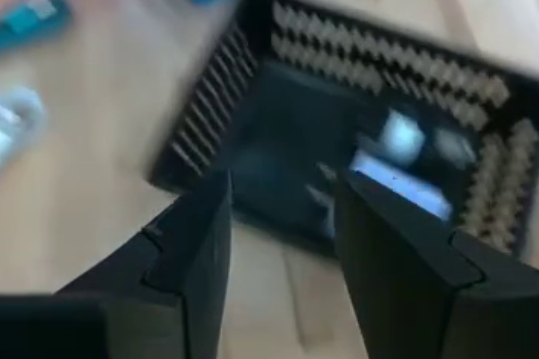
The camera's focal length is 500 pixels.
which side of the image does the white plug at column 8, row 127 need to move toward to line up with the gripper? Return JSON. -> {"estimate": "right"}
To reach the black basket at column 305, row 66, which vertical direction in the picture must the white plug at column 8, row 127 travel? Return JSON. -> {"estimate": "up"}
Looking at this image, is the black basket at column 305, row 66 placed to the right or the left of the white plug at column 8, row 127? Return JSON. -> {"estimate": "right"}
